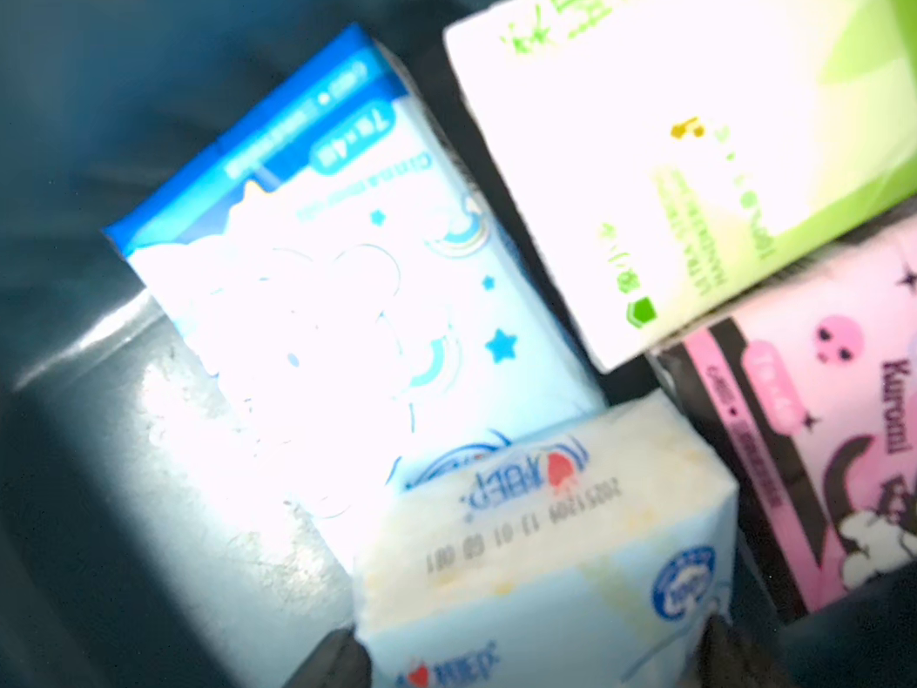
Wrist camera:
Suppose a light puff of air blows the green packet at pixel <741, 78> slightly toward the camera's left. Do the green packet at pixel <741, 78> and the pink packet at pixel <910, 387> end up further apart or closer together?
(A) closer together
(B) further apart
=> (B)
If we keep only the pixel columns to the right of the blue-white packet at pixel <323, 256>'s center, is the green packet at pixel <741, 78>'s center kept?
(A) no
(B) yes
=> (B)
If the image were cropped to keep only x < width / 2, would the pink packet at pixel <910, 387> be cut out?
(A) no
(B) yes
=> (B)
